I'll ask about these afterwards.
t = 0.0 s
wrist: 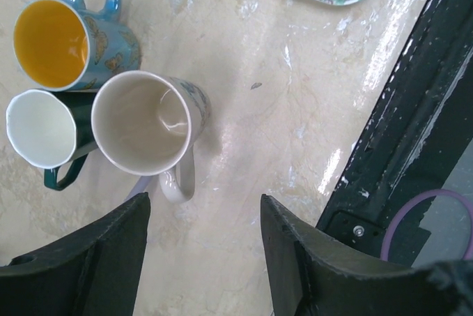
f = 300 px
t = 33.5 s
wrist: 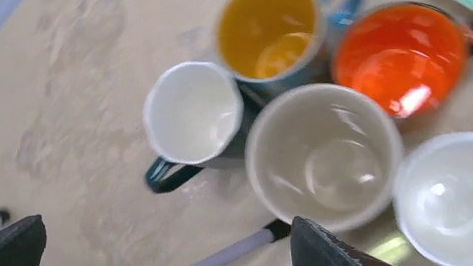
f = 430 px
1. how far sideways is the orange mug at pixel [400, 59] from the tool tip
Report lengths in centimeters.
right: 18.4 cm
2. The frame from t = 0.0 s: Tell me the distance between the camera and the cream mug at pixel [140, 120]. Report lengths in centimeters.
33.3 cm
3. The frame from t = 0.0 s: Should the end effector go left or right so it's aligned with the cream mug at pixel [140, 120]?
left
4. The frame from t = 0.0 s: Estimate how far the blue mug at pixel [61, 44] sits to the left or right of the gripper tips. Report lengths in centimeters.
left: 16.4 cm
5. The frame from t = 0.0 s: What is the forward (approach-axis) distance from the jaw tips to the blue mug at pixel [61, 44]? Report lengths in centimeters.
21.9 cm
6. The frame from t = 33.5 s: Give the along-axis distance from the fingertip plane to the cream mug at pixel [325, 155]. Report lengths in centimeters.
12.5 cm
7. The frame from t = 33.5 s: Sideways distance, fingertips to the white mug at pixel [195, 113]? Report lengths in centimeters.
right: 1.2 cm
